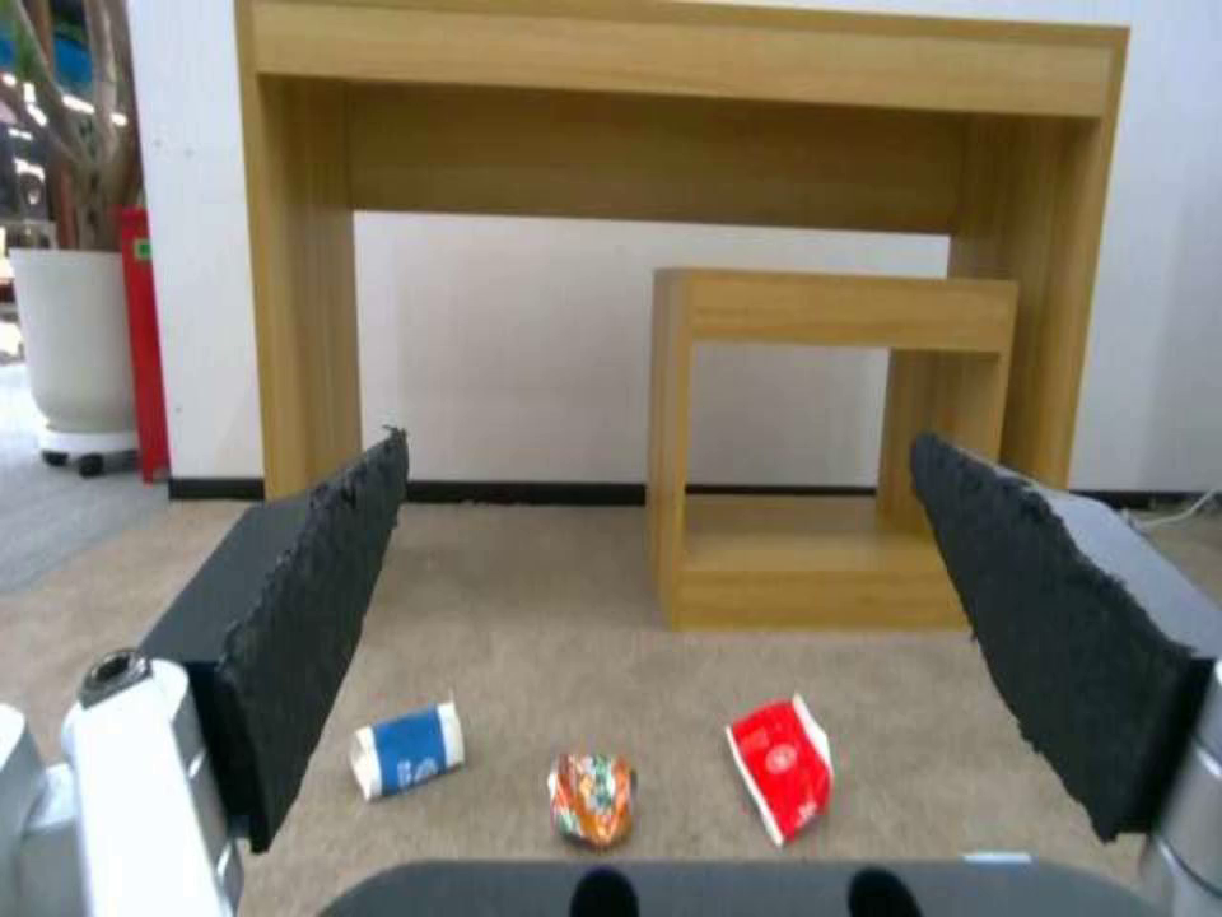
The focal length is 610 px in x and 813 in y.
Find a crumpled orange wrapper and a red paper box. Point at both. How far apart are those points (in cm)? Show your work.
Crumpled orange wrapper: at (591, 799), depth ≈ 64.4 cm
Red paper box: at (782, 767), depth ≈ 69.2 cm
Offset in the image plane ≈ 21.6 cm
Depth offset = 69.2 - 64.4 = 4.8 cm
Total distance = √(offset in the image plane² + depth offset²) = √(21.6² + 4.8²) = 22.1 cm
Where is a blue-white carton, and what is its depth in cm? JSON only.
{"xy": [407, 752], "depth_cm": 70.3}
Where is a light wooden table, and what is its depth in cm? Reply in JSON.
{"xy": [675, 89], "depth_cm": 88.6}
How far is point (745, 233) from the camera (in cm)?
150.0
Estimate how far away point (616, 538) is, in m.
1.382
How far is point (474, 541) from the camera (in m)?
1.329
